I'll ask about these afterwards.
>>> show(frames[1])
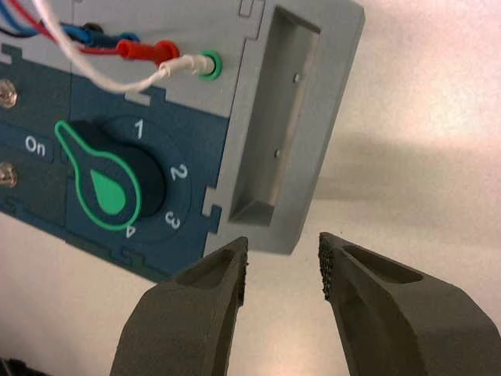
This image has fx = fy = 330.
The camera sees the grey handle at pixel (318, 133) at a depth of 151 millimeters.
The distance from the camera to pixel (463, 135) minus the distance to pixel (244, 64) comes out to 49 millimeters.
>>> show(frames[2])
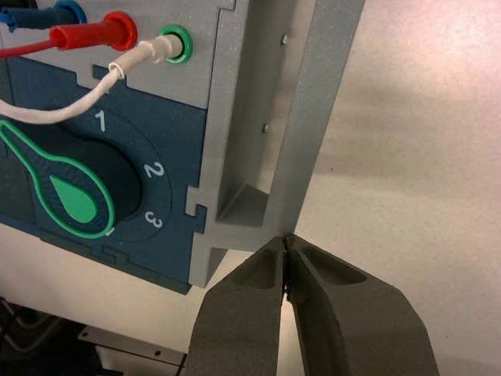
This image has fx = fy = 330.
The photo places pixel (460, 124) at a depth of 186 millimeters.
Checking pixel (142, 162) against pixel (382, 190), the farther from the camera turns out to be pixel (382, 190).
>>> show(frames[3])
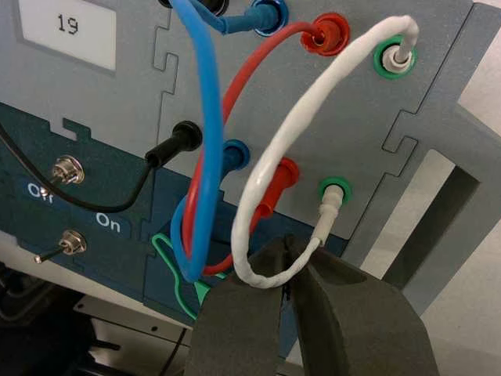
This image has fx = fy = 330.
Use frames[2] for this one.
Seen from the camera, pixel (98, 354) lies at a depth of 570 millimeters.
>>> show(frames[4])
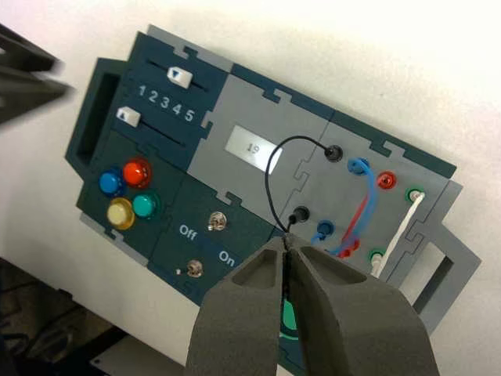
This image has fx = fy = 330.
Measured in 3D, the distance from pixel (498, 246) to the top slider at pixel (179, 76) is 333 millimeters.
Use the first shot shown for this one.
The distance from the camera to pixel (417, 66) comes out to 203 millimeters.
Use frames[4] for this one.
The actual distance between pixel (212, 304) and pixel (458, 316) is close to 335 millimeters.
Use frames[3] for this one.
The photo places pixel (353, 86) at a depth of 119 millimeters.
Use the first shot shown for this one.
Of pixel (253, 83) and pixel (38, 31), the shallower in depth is pixel (253, 83).
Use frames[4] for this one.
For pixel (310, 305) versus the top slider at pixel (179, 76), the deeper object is the top slider at pixel (179, 76).
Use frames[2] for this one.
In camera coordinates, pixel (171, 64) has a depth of 134 millimeters.
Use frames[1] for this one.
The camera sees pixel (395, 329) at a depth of 77 millimeters.
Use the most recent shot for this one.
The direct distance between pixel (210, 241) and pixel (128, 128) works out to 142 millimeters.
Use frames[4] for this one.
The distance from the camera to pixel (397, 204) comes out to 250 millimeters.
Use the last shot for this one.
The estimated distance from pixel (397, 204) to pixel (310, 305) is 178 millimeters.
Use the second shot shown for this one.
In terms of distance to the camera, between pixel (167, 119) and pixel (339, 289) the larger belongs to pixel (167, 119).
